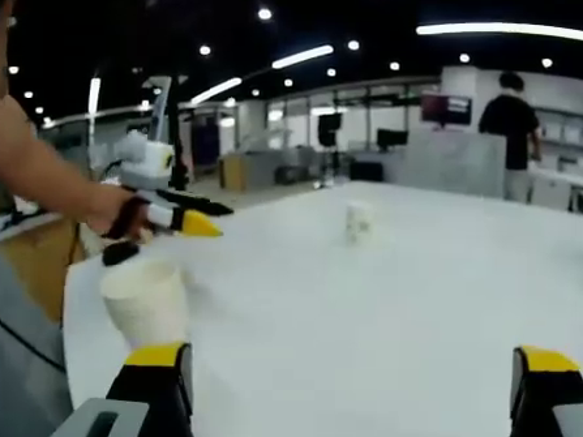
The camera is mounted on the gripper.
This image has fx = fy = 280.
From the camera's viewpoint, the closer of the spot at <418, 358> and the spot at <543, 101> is the spot at <418, 358>.
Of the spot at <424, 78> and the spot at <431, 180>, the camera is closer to the spot at <431, 180>.
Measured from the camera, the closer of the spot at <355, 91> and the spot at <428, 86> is the spot at <428, 86>.
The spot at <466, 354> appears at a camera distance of 0.21m.
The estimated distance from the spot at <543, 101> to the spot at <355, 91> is 3.88m.
